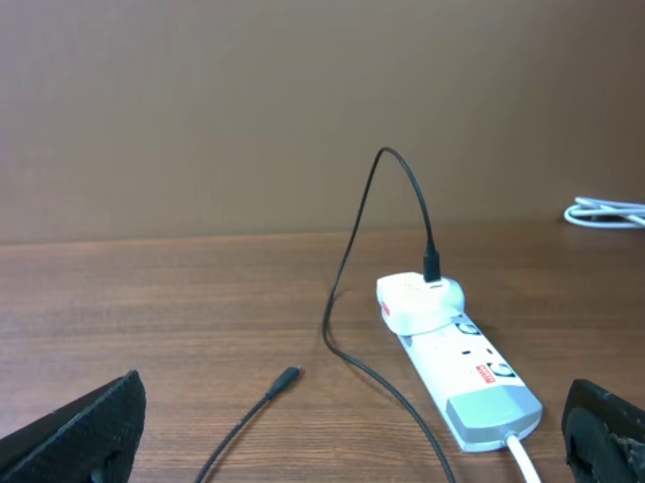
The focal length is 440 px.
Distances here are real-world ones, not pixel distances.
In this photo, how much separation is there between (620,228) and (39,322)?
2.369 feet

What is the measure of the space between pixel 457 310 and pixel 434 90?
1.023 feet

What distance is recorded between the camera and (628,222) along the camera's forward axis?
1.889 feet

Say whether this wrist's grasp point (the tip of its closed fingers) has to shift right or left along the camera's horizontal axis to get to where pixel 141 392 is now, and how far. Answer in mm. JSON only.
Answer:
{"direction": "left", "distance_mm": 47}

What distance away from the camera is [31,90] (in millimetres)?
579

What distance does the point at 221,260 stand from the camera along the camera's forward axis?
0.58 meters

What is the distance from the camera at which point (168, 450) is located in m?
0.31

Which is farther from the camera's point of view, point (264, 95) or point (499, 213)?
point (499, 213)

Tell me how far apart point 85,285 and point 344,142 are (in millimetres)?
368

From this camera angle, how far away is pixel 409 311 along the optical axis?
351 millimetres

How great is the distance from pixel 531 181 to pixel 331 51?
0.32m

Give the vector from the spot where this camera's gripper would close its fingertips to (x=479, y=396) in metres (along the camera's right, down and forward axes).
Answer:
(0.102, 0.073, 0.200)

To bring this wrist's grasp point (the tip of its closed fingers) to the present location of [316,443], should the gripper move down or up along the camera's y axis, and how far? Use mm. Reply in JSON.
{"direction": "down", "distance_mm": 106}

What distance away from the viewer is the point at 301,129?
1.898 ft

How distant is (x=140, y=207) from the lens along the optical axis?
64.2cm

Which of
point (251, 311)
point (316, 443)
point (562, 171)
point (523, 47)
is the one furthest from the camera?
point (562, 171)

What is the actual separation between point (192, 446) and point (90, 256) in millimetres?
402

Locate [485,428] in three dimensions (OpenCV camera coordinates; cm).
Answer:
(10.6, 12.2, 27.5)

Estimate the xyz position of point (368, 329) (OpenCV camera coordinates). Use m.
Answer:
(0.046, 0.084, 0.417)

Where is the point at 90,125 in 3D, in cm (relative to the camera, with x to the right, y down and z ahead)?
(-30.4, -15.4, 59.5)

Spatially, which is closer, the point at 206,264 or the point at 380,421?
the point at 380,421

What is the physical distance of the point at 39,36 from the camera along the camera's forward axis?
55.0 centimetres

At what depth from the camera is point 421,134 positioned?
22.50 inches

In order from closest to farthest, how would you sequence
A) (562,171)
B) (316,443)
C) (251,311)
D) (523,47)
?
(316,443)
(251,311)
(523,47)
(562,171)

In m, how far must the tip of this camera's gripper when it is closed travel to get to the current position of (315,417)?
0.25

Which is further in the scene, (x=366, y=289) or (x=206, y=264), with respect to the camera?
(x=206, y=264)

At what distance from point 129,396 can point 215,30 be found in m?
0.53
